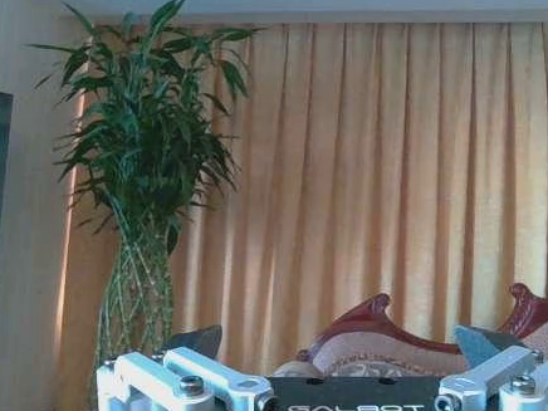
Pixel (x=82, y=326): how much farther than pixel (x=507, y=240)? 0.41 m.
